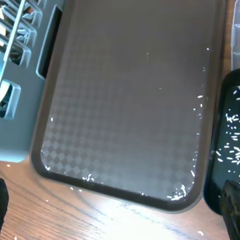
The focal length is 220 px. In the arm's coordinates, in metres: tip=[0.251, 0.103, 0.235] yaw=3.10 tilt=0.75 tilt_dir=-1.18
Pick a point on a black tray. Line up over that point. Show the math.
Black tray: pixel (233, 167)
Where the gripper would land: (171, 179)
Gap right in the image ~ 0.082 m
Gap up in the image ~ 0.018 m
Image right, in the arm's axes = (cos(yaw), sin(yaw)) = (cos(3.10), sin(3.10)) = (-0.999, 0.042)
Image up, in the arm's axes = (-sin(yaw), cos(yaw)) = (-0.042, -0.999)
Move = gap right * image right + gap up * image up = 0.082 * (-0.999, 0.042) + 0.018 * (-0.042, -0.999) = (-0.083, -0.015) m
New position = tip + move = (0.251, 0.103) + (-0.083, -0.015) = (0.168, 0.088) m
Length of the move = sqrt((-0.083)**2 + (-0.015)**2) = 0.084 m
Lined up before the move (within 0.02 m)? 0.084 >= 0.02, so no
